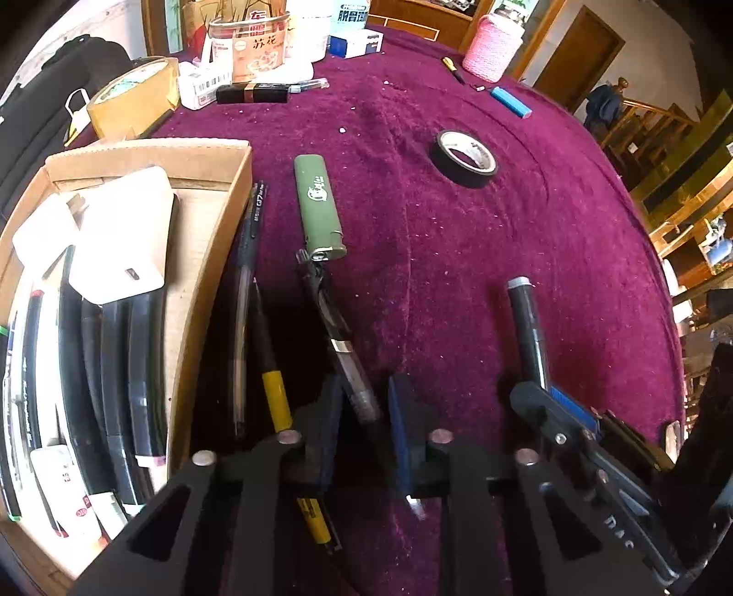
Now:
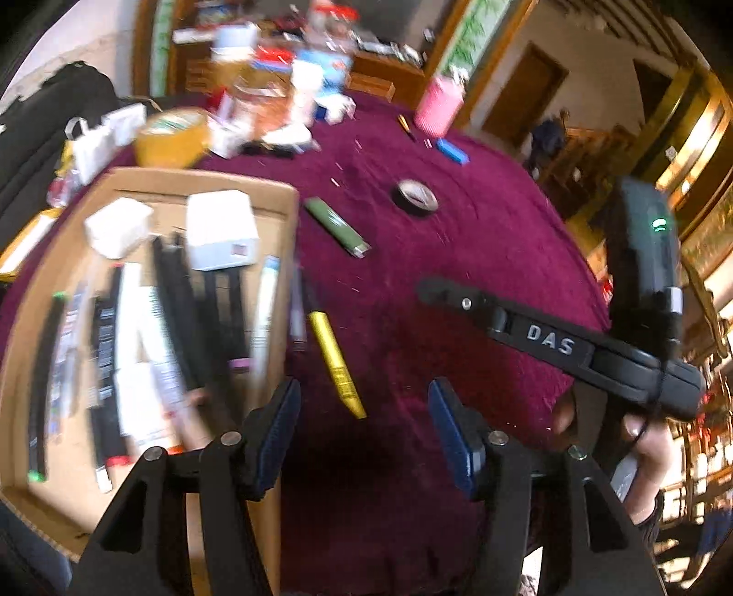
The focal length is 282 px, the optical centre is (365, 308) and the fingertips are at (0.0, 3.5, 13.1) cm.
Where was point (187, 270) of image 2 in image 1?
[81, 309]
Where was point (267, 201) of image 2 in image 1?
[210, 169]
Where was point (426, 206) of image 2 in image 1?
[479, 168]
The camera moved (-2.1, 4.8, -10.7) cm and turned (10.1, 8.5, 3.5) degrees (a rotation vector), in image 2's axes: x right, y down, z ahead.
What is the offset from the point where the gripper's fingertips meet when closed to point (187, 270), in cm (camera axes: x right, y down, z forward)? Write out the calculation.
Match in image 1: (81, 309)
Lens distortion: too large to triangulate
Depth by eye ≈ 17.8 cm
Right of the camera ≈ -13.2 cm
Down from the camera ≈ -2.8 cm
From the fingertips = (right, down, depth) − fingertips = (-13.2, -2.8, 17.8) − (0.0, 3.5, 13.1) = (-13.2, -6.3, 4.7) cm
If I closed now, would that point be between the fingertips? no
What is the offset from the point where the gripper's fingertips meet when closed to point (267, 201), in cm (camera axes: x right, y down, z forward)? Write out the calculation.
Match in image 1: (210, 169)
Lens distortion: too large to triangulate
Depth by eye ≈ 23.7 cm
Right of the camera ≈ -9.1 cm
Down from the camera ≈ -9.9 cm
From the fingertips = (right, down, depth) − fingertips = (-9.1, -9.9, 23.7) − (0.0, 3.5, 13.1) = (-9.1, -13.4, 10.6) cm
If I closed now, would that point be between the fingertips? no
